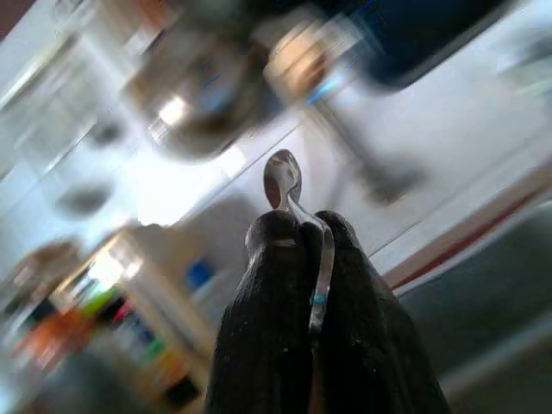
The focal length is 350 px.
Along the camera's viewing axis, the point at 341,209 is 548mm out.
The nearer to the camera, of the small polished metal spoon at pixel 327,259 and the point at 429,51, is the small polished metal spoon at pixel 327,259.
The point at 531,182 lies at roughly 480mm from the camera.
